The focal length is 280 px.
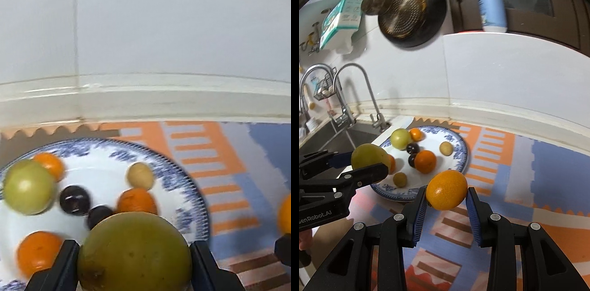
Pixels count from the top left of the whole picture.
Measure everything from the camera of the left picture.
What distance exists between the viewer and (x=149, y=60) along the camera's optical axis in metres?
0.366

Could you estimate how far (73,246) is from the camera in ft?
0.352

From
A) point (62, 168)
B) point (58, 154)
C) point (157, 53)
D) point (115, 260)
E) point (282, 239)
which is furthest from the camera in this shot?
point (157, 53)

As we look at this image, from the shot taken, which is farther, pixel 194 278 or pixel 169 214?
pixel 169 214

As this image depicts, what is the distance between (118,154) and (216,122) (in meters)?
0.165

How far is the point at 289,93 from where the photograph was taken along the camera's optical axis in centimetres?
43.4

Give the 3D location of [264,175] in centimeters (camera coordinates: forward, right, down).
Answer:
(31.3, 14.5, 3.4)

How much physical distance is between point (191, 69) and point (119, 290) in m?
0.348

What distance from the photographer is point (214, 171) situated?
1.021 feet

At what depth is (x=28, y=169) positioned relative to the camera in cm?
21.8

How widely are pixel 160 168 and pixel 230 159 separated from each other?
0.101 metres

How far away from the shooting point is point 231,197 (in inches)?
10.99

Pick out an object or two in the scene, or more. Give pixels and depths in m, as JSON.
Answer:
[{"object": "large yellow-green fruit", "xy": [134, 270], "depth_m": 0.092}, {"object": "blue-patterned white plate", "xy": [177, 177], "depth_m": 0.279}]

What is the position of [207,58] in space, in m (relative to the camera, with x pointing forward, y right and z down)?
(0.382, 0.091, -0.128)

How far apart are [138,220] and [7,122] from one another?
12.40 inches

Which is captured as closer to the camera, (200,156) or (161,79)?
(200,156)

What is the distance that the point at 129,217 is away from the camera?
0.108m

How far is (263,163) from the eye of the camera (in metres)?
0.334
